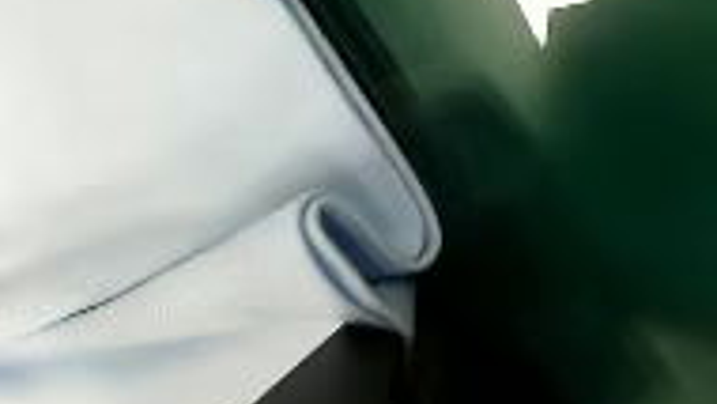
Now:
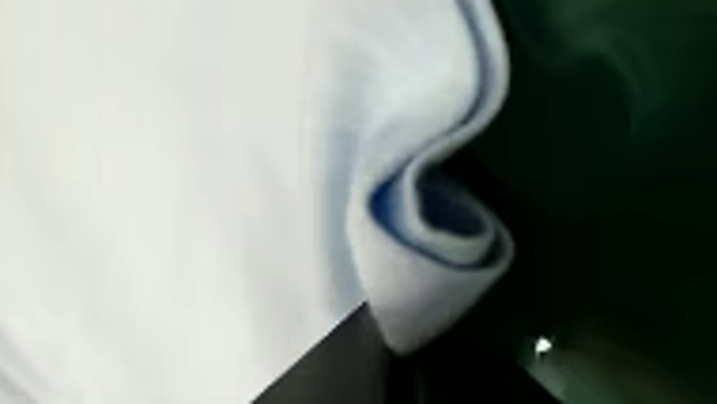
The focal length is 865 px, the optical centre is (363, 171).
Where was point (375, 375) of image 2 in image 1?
on the gripper
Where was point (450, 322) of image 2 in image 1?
on the gripper
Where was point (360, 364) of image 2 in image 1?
on the gripper
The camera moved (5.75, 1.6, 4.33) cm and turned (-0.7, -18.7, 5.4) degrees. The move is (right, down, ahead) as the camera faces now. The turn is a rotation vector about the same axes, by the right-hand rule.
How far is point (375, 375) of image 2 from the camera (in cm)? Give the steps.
Match in image 1: it moves with the camera, so can't triangulate
Depth ≈ 12.4 cm
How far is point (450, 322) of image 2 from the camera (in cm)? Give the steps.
Match in image 1: it moves with the camera, so can't triangulate
Depth ≈ 14.3 cm
